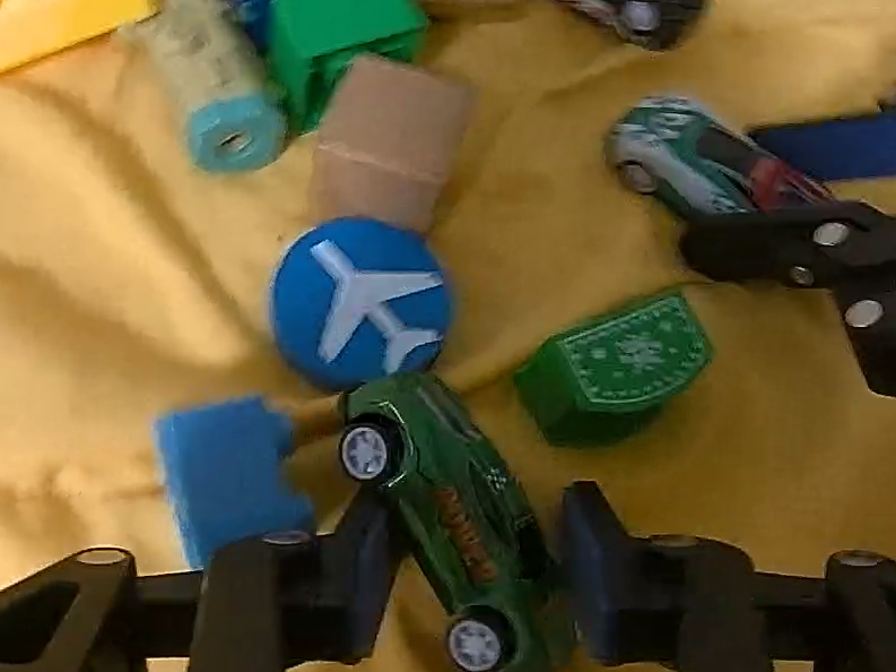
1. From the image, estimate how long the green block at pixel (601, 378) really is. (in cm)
~3.9 cm
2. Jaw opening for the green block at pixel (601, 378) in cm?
~2.3 cm
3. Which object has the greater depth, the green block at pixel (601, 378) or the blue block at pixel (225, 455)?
the green block
